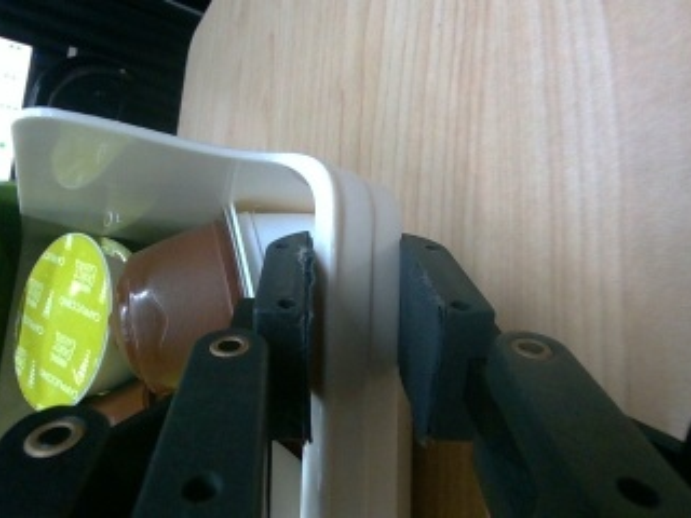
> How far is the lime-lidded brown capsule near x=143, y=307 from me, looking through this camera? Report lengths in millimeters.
97mm
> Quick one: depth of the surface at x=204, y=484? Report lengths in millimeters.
48mm
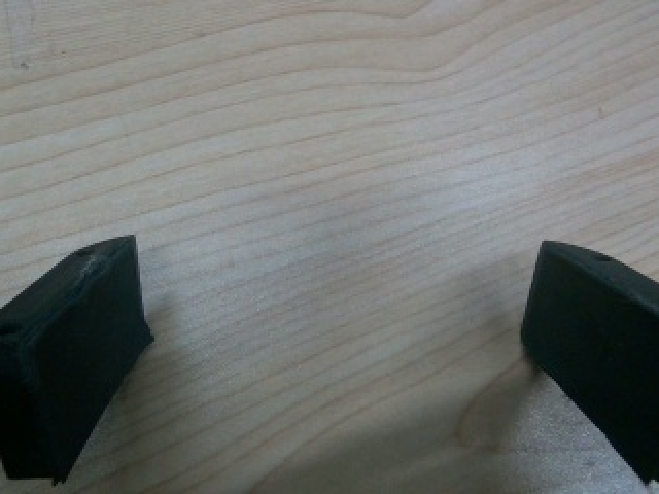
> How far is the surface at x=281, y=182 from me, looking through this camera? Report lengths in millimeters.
118mm
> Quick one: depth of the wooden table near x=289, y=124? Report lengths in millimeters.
126mm
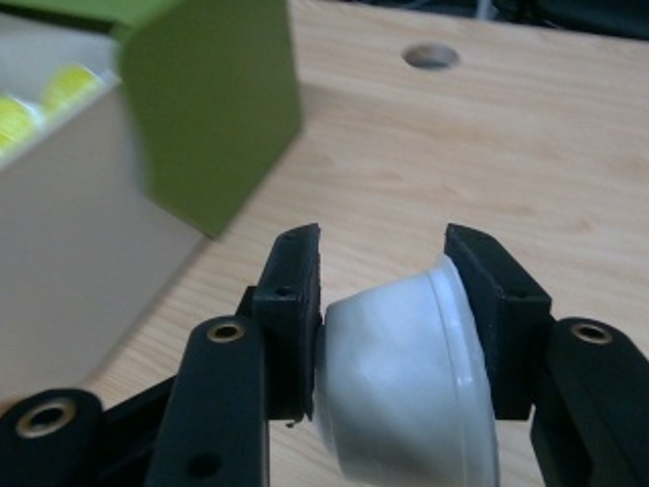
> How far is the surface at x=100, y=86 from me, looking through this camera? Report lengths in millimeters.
166mm
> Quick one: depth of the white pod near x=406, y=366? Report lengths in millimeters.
79mm
